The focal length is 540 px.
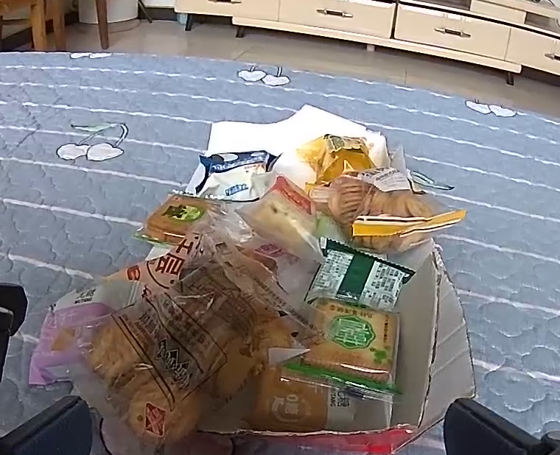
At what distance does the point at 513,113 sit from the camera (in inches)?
27.54

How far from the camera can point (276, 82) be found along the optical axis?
27.62 inches

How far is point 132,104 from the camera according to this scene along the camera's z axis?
61.4 centimetres

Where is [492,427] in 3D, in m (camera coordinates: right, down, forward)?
(0.044, 0.040, 0.100)

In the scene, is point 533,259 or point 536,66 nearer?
point 533,259

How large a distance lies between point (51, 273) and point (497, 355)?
0.981 ft

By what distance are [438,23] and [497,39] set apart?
0.313m

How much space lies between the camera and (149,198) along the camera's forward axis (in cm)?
44.3

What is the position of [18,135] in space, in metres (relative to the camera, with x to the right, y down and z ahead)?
(-0.280, -0.103, 0.538)

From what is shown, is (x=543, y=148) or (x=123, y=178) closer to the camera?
(x=123, y=178)

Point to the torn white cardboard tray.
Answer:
(441, 350)

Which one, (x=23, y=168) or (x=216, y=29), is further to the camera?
(x=216, y=29)

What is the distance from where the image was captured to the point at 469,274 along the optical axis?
38.0 cm

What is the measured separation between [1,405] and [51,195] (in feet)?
0.762

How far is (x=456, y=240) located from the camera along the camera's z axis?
1.376 ft

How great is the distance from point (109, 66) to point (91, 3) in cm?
219.8

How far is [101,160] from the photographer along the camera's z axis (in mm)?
496

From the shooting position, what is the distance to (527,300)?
1.189 feet
